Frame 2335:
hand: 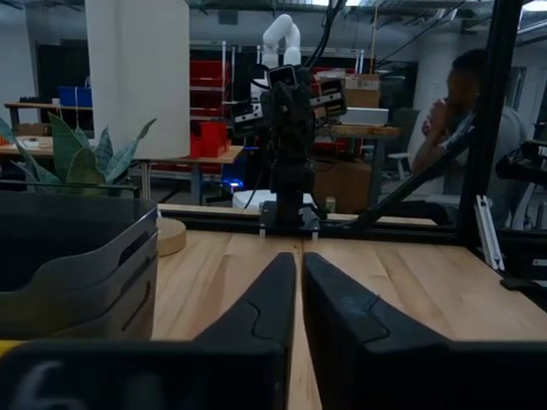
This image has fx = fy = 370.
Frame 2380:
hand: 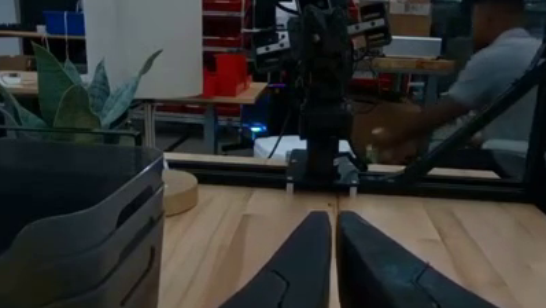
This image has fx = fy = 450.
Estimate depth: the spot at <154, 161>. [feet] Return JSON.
{"answer_ft": 1.1}
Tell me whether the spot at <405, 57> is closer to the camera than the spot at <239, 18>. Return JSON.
{"answer": true}
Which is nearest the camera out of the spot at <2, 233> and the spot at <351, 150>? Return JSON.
{"answer": "spot at <2, 233>"}
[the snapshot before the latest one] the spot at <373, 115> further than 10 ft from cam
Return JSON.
{"answer": false}
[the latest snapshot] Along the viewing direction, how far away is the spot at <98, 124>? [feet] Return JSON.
{"answer_ft": 1.4}
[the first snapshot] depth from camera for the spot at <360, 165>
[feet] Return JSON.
{"answer_ft": 8.1}
